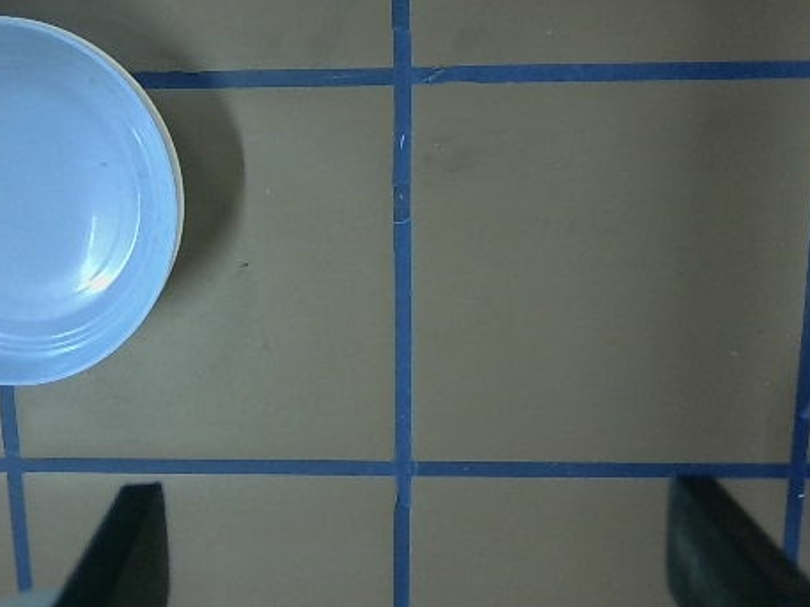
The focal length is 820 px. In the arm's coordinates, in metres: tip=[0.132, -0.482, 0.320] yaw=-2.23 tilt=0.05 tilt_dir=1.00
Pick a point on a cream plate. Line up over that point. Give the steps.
Cream plate: at (176, 226)
Going straight down, the gripper lands at: (404, 242)
Offset right in the image ≈ -0.123 m
Offset up in the image ≈ 0.016 m
Image right, in the arm's axes = (cos(yaw), sin(yaw)) = (cos(-2.23), sin(-2.23)) = (-0.612, -0.790)
Image up, in the arm's axes = (-sin(yaw), cos(yaw)) = (0.790, -0.612)
Move = offset right · image right + offset up · image up = -0.123 · (-0.612, -0.790) + 0.016 · (0.790, -0.612) = (0.088, 0.087) m
Target = tip + move = (0.132, -0.482) + (0.088, 0.087) = (0.220, -0.395) m
Distance to move = √(0.088² + 0.087²) = 0.124 m
Lined up before moving (within 0.02 m)? 0.124 ≥ 0.02, so no
